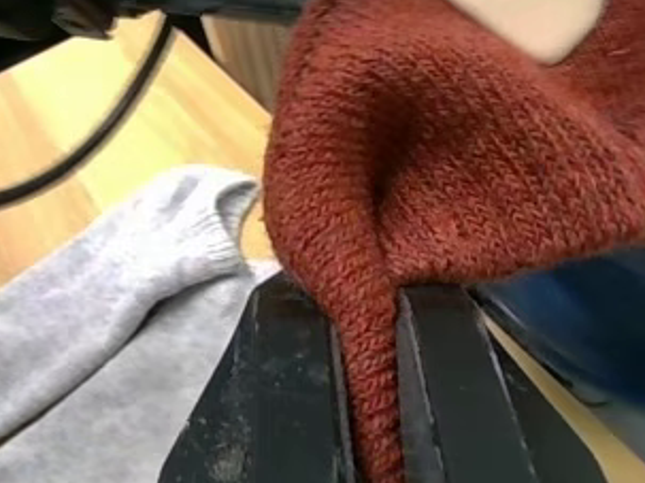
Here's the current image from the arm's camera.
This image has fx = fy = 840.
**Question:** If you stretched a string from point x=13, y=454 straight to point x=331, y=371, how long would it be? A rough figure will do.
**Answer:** That's roughly 271 millimetres.

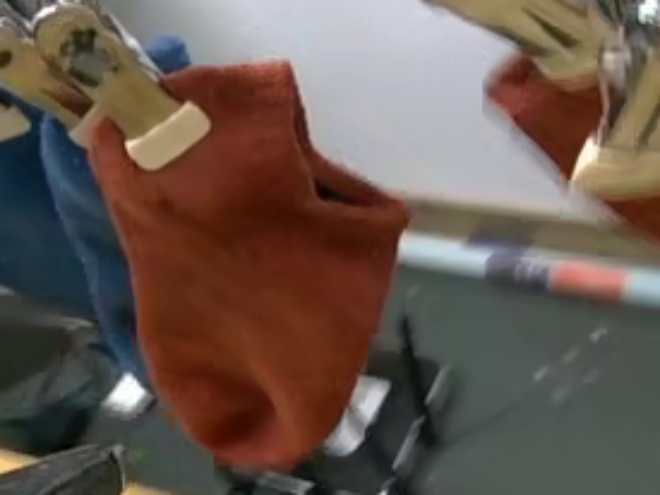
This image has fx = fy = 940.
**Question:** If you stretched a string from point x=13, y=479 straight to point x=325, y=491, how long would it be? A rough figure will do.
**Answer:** That's roughly 1052 millimetres.

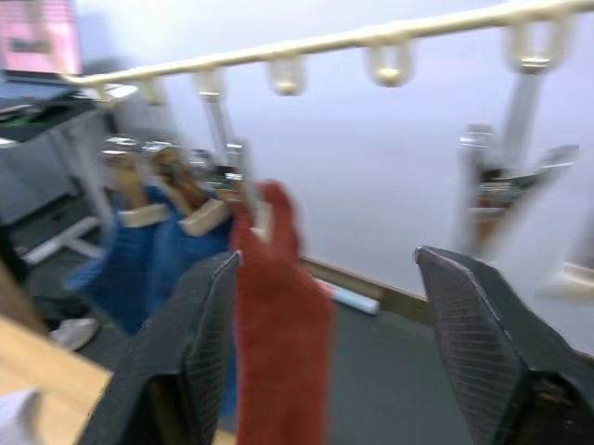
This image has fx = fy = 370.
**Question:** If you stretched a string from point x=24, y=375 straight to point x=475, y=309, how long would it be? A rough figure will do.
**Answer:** That's roughly 377 millimetres.

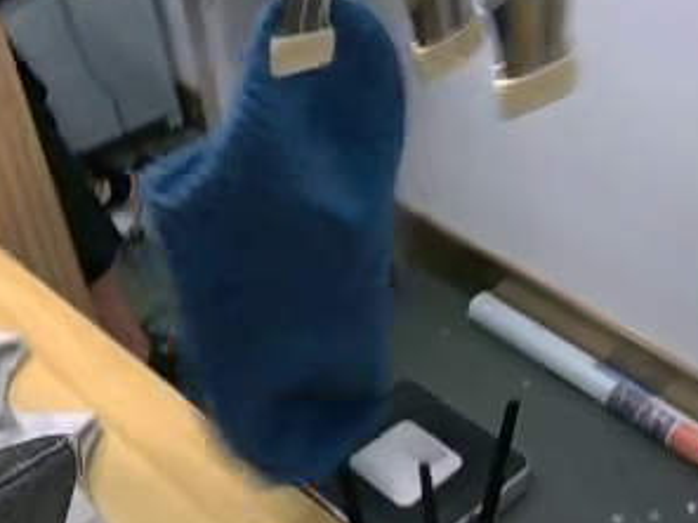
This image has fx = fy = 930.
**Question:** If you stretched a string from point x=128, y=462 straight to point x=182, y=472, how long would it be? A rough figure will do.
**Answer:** That's roughly 25 millimetres.

